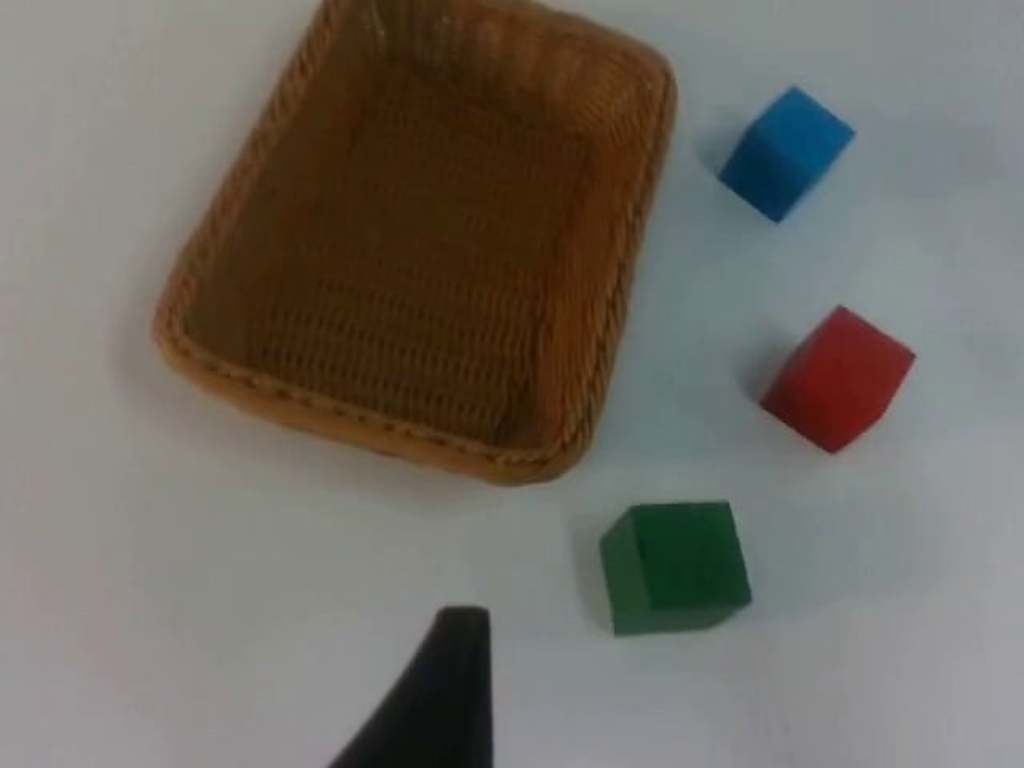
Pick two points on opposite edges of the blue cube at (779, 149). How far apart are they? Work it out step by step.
True span ~ 4.8 cm
Edge pixels: (751, 127), (818, 179)
Span in the image = sqrt((818 - 751)**2 + (179 - 127)**2) = 85 px
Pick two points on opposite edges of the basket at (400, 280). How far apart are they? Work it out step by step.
True span ~ 19.1 cm
Edge pixels: (234, 165), (631, 277)
Span in the image = sqrt((631 - 234)**2 + (277 - 165)**2) = 412 px
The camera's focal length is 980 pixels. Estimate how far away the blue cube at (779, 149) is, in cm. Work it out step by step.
Depth = focal length * true span / span in the image = 980 * 4.8 / 85 = 55.3 cm
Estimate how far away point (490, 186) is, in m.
0.550
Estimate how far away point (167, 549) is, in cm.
42.7
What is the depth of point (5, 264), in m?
0.474
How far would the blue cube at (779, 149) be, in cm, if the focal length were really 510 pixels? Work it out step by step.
Depth = focal length * true span / span in the image = 510 * 4.8 / 85 = 28.8 cm
